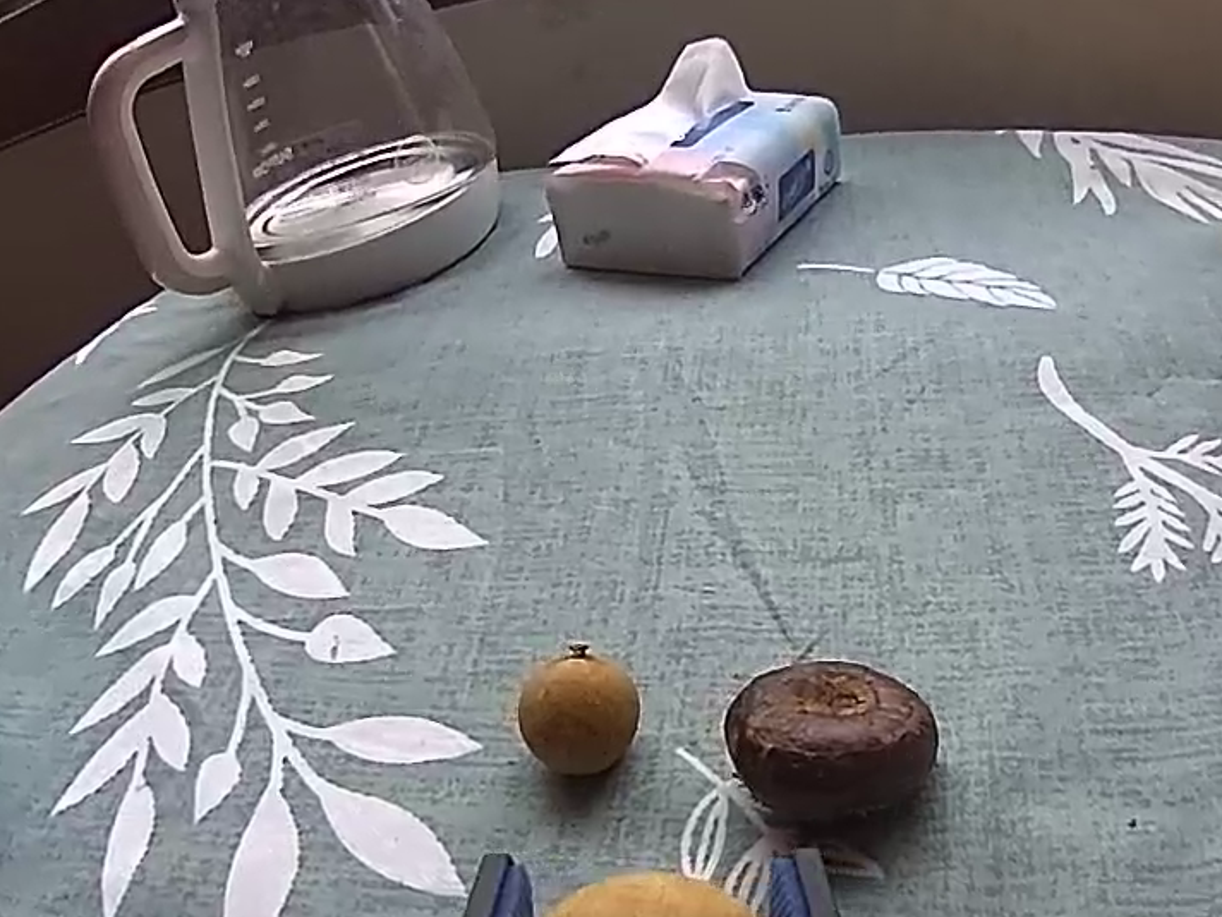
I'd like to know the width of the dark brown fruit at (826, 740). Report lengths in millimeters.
I'd say 42 millimeters.
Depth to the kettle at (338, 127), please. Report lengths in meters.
0.471 meters, roughly.
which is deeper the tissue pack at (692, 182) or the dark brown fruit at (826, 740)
The tissue pack is deeper.
